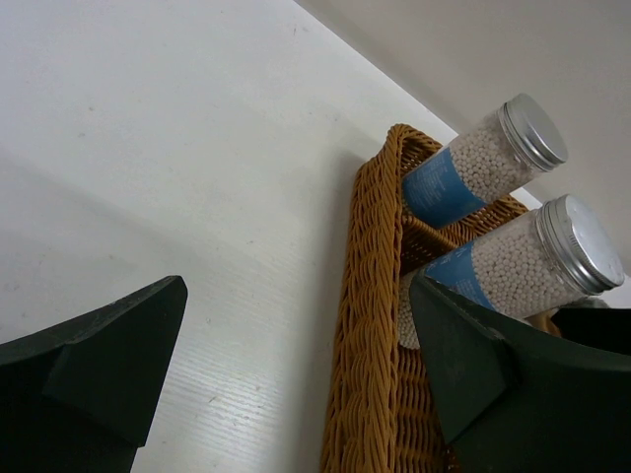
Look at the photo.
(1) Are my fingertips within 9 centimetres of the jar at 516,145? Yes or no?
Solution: No
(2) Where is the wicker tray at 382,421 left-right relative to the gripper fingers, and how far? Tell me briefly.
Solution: 4.3 centimetres right, more or less.
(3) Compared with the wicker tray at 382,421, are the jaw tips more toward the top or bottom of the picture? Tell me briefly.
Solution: The jaw tips are nearer the top of the picture than the wicker tray at 382,421.
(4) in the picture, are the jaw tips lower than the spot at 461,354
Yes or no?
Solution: No.
